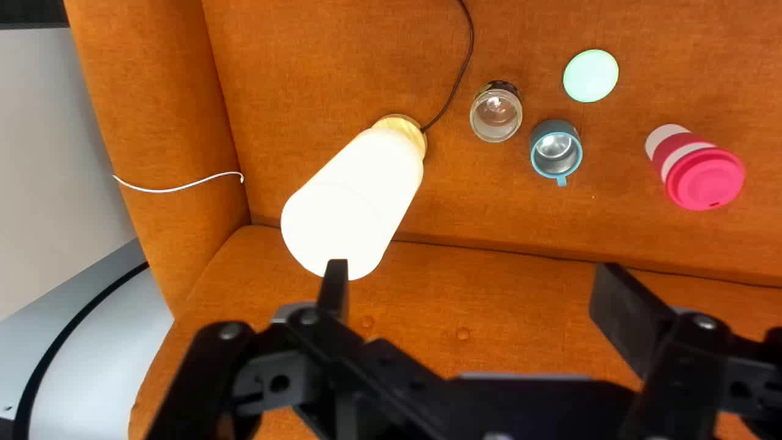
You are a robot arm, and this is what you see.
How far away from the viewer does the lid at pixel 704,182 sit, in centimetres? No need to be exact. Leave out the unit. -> 61
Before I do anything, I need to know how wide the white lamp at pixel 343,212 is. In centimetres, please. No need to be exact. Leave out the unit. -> 14
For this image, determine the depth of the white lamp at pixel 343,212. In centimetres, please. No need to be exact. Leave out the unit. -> 58
